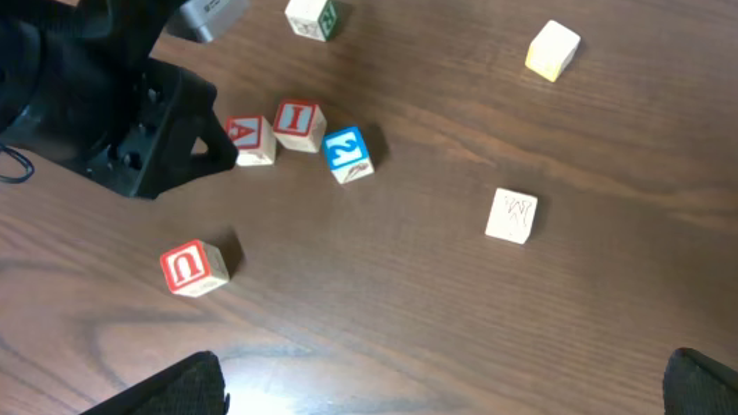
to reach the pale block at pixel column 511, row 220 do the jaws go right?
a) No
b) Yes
b) Yes
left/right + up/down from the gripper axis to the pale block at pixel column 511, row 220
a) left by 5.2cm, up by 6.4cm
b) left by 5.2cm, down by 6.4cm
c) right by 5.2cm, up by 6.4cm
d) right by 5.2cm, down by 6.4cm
d) right by 5.2cm, down by 6.4cm
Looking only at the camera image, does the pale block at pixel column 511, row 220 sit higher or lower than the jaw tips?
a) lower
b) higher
b) higher
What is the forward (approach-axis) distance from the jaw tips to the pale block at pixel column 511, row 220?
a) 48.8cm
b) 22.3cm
b) 22.3cm
